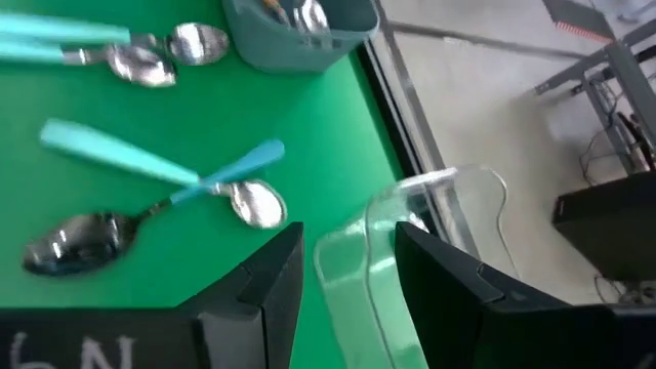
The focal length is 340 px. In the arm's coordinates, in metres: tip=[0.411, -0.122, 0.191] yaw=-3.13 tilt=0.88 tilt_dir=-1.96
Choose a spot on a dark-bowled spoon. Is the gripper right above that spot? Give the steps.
Dark-bowled spoon: pixel (76, 241)
Going straight down, the gripper lands at: (238, 294)
Gap right in the picture ≈ -0.112 m
Gap up in the picture ≈ 0.024 m
Picture right, in the arm's axes = (cos(yaw), sin(yaw)) = (cos(-3.13), sin(-3.13)) = (-1.000, -0.012)
Picture up, in the arm's axes = (-sin(yaw), cos(yaw)) = (0.012, -1.000)
Move = gap right × picture right + gap up × picture up = -0.112 × (-1.000, -0.012) + 0.024 × (0.012, -1.000) = (0.112, -0.023) m
New position = tip + move = (0.411, -0.122) + (0.112, -0.023) = (0.523, -0.145) m
Distance to move = √(0.112² + (-0.023)²) = 0.114 m
Lined up (within 0.02 m)? 0.114 ≥ 0.02, so no
